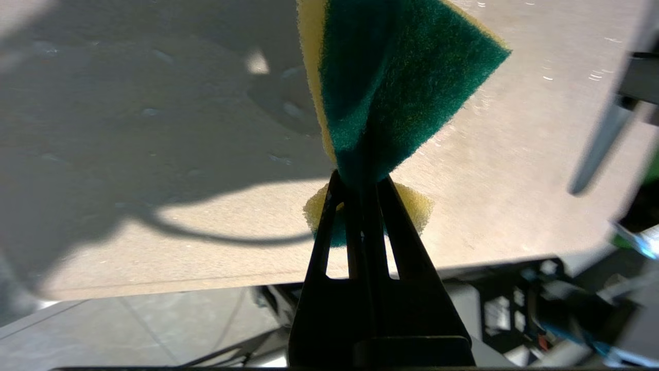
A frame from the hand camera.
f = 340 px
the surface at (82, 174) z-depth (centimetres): 24.0
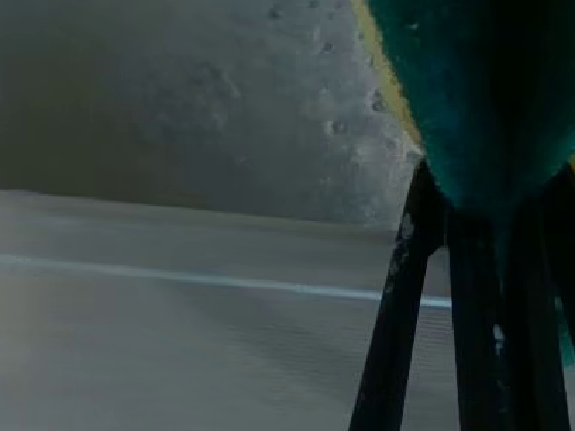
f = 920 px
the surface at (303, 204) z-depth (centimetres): 51.3
